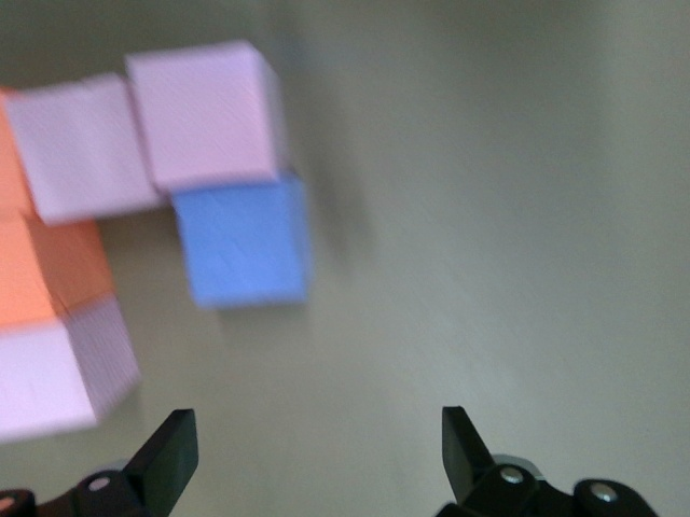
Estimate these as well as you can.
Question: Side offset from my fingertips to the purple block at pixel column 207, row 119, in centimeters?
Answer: Left 5.6 centimeters.

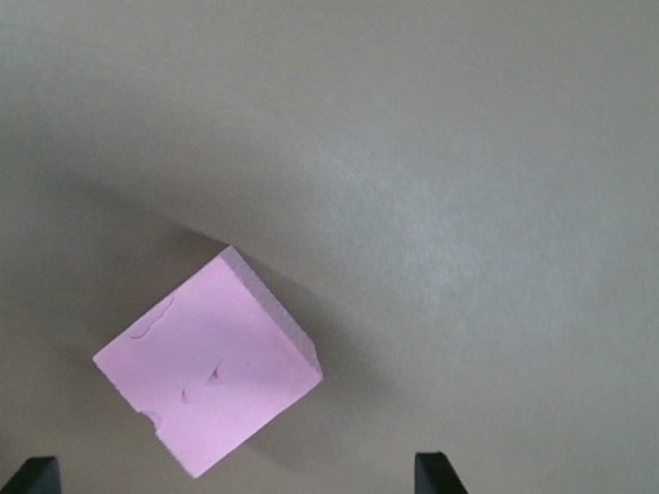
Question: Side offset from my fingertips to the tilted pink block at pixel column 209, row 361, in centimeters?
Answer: Left 1.4 centimeters.

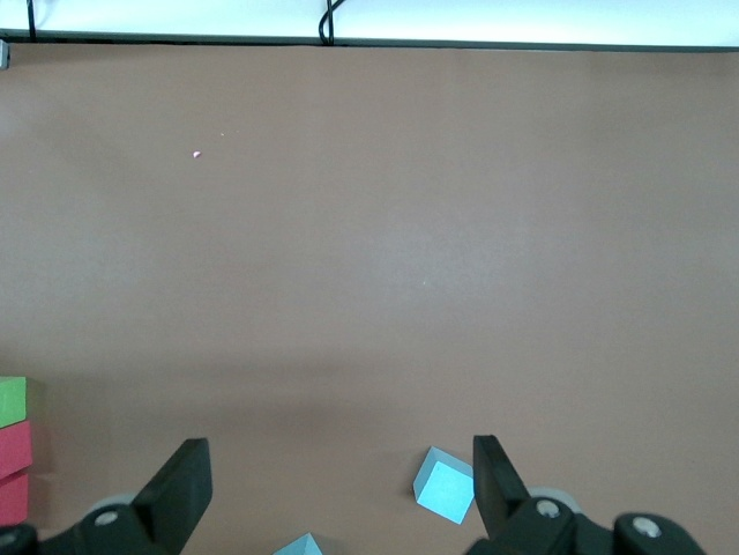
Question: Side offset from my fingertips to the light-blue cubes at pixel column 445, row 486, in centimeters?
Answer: Right 10.4 centimeters.

